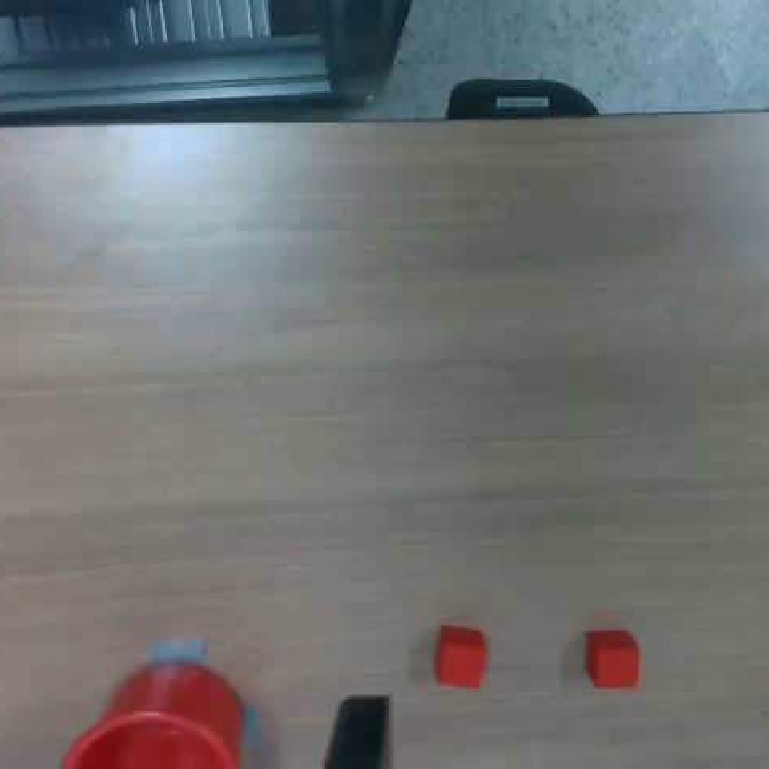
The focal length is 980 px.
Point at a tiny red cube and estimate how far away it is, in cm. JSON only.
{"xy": [460, 657], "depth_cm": 57.1}
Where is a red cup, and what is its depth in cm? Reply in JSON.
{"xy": [172, 716], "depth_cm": 50.6}
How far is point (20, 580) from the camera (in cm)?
55.8
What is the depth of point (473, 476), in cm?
57.7
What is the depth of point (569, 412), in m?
0.576
